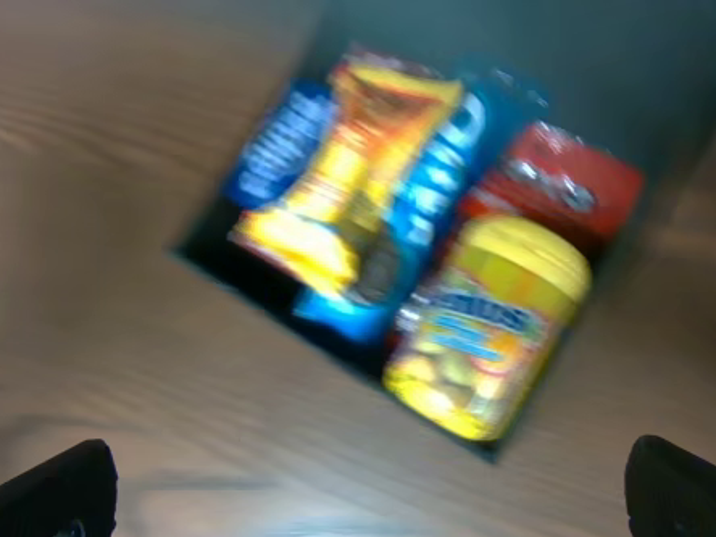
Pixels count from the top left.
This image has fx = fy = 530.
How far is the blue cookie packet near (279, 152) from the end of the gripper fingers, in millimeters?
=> The gap is 216 millimeters.
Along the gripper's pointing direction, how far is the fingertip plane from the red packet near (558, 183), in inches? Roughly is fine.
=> Approximately 8 inches.
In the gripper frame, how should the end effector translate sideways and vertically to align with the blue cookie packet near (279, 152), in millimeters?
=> The gripper should go 46 millimeters left and 21 millimeters up.
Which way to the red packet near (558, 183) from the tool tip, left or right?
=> Right, as far as I can tell.
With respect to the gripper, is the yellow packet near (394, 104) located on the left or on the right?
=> Going by the photo, right.
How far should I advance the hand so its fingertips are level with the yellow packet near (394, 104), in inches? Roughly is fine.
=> I'd say 9 inches.
